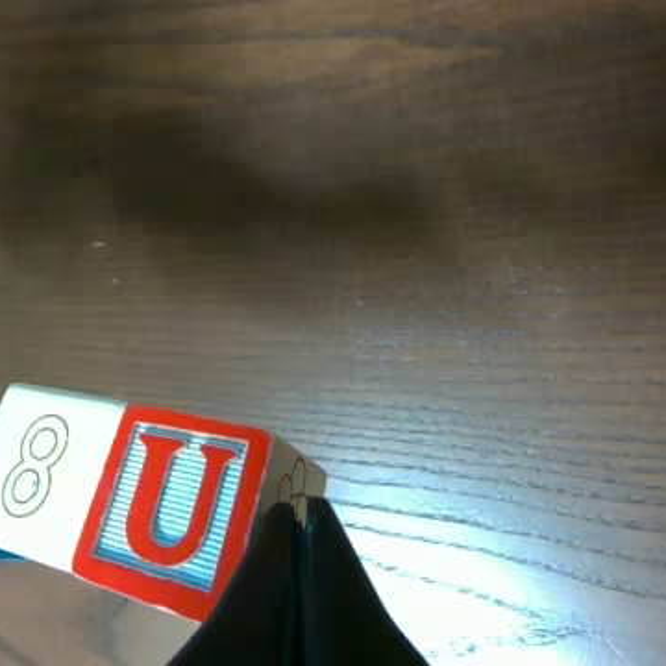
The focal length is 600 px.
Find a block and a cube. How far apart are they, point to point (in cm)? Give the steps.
Block: pixel (50, 437), depth ≈ 11.0 cm
Cube: pixel (198, 478), depth ≈ 9.6 cm
Gap in the image plane ≈ 2.9 cm
Depth gap = 11.0 − 9.6 = 1.4 cm
Total distance = √(gap in the image plane² + depth gap²) = √(2.9² + 1.4²) = 3.2 cm
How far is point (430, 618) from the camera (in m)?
0.20
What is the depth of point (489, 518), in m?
0.19
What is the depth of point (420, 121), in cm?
19.8
